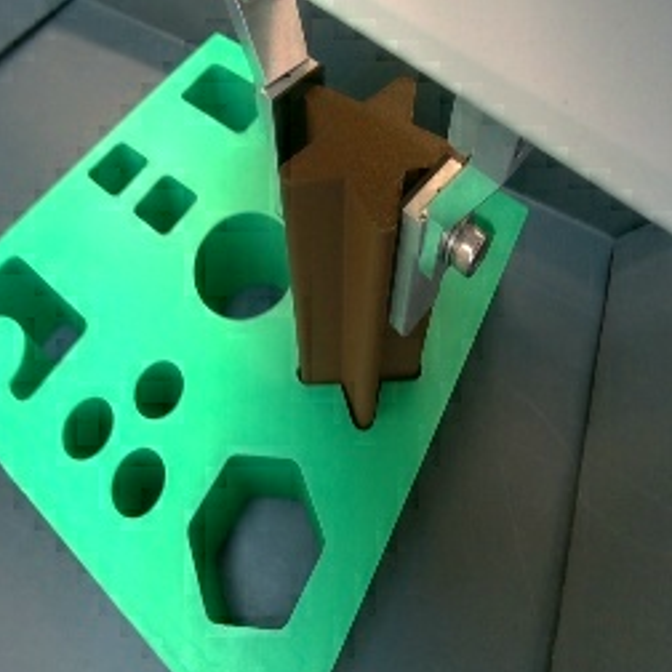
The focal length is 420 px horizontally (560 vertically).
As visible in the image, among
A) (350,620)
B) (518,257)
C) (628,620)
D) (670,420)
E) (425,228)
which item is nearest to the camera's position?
(425,228)

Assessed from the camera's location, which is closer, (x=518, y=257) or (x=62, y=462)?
(x=62, y=462)

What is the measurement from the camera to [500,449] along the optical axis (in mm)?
227

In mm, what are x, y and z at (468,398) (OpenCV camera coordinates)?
(75, 27, 238)

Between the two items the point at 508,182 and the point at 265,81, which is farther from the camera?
the point at 508,182

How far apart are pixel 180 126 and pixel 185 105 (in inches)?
0.59

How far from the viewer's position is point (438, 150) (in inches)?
4.64

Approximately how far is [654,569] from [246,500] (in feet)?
0.580

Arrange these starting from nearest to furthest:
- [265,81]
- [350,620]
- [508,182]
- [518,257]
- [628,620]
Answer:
1. [265,81]
2. [350,620]
3. [628,620]
4. [518,257]
5. [508,182]

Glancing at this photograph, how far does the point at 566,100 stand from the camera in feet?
0.212

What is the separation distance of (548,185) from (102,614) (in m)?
0.328

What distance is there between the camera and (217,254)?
229 millimetres

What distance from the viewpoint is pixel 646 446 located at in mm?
195

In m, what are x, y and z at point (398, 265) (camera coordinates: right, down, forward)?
(0.017, -0.015, 0.115)

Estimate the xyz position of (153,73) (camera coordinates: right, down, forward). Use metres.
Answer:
(-0.160, -0.173, 0.358)

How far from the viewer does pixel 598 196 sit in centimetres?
28.1

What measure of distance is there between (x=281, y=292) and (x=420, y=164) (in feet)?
0.499

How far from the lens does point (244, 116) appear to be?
290 mm

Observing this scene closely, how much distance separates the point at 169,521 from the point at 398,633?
0.111 metres

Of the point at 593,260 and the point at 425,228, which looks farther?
the point at 593,260

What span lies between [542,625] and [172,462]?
177 mm

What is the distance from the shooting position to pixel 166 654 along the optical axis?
0.143 metres

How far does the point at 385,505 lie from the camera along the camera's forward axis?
0.538 feet
